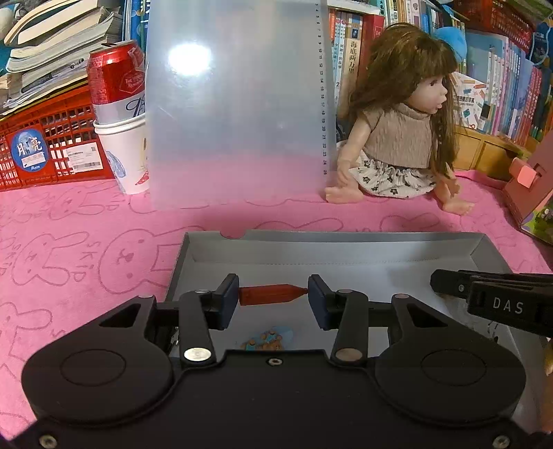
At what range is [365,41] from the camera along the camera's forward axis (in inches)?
11.52

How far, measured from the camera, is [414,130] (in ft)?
0.926

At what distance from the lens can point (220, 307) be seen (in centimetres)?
9.6

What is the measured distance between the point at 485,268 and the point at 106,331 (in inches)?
12.50

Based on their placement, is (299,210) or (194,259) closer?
(194,259)

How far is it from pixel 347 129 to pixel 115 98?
0.929 ft

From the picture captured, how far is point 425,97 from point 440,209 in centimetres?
15.5

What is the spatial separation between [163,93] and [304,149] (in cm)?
17.8

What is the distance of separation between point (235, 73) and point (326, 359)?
0.292 m

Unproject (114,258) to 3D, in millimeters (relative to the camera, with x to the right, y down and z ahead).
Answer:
(-153, 39, 210)

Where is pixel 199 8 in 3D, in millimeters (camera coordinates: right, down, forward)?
(-90, -249, 222)

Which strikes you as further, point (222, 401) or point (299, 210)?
point (299, 210)

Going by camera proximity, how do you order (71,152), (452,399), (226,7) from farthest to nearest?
1. (71,152)
2. (226,7)
3. (452,399)

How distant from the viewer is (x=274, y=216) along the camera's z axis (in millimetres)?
275

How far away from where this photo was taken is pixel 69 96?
23.0 cm

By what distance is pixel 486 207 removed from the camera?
1.070 feet

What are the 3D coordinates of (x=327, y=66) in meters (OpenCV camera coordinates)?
(0.066, -0.191, 0.283)

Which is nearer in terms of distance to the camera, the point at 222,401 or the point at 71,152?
the point at 222,401

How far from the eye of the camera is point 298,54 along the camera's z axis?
0.270 meters

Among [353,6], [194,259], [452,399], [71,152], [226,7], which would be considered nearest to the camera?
[452,399]

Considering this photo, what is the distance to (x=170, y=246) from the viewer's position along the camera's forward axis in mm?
230

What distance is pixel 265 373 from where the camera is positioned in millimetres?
54

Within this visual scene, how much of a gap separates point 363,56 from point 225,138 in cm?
23.5
